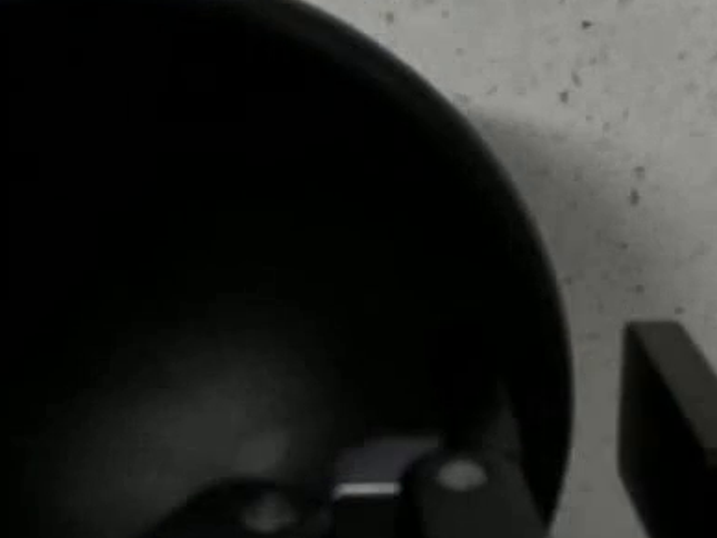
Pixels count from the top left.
- the spot at (448, 65) depth from viewpoint: 0.229 m.
- the spot at (710, 422) depth from viewpoint: 0.139 m.
- the spot at (224, 378) depth from viewpoint: 0.204 m.
- the spot at (209, 346) depth from viewpoint: 0.202 m.
- the spot at (607, 400) depth from viewpoint: 0.251 m.
- the spot at (254, 398) depth from viewpoint: 0.205 m.
